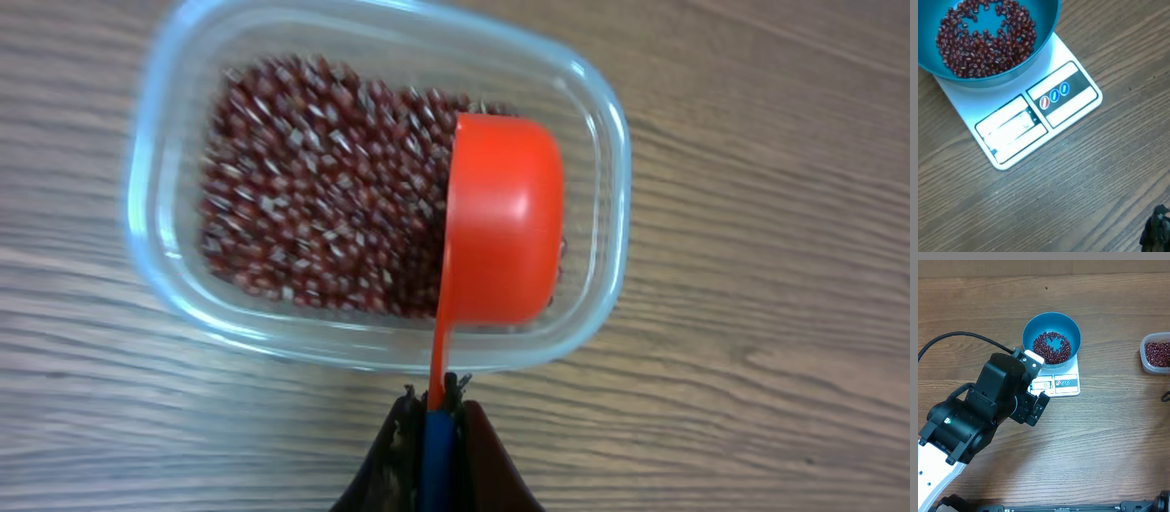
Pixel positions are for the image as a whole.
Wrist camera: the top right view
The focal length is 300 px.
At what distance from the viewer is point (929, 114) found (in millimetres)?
362

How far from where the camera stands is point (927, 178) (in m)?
0.343

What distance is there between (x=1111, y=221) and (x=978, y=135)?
178 millimetres

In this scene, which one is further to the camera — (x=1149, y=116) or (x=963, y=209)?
(x=1149, y=116)

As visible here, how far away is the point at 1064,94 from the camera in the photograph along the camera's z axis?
35.3 centimetres

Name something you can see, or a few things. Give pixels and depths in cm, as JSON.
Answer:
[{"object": "flat white rectangular scale", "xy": [1036, 119], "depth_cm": 34.6}]

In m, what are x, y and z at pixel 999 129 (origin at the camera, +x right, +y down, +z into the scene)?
(-0.053, 0.004, 0.340)

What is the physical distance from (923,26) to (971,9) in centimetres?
6.4

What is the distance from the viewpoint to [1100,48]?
388 mm

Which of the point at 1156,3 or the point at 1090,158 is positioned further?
the point at 1156,3

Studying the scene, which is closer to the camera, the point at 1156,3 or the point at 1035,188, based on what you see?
the point at 1035,188

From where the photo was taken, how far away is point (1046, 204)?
0.340 meters

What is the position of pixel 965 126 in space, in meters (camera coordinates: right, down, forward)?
(-0.098, 0.001, 0.359)

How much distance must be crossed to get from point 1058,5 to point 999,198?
8.58 inches

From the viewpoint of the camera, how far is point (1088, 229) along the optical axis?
336 mm

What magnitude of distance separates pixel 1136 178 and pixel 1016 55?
0.641 feet

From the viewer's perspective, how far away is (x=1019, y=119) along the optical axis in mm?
344

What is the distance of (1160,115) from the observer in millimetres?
369
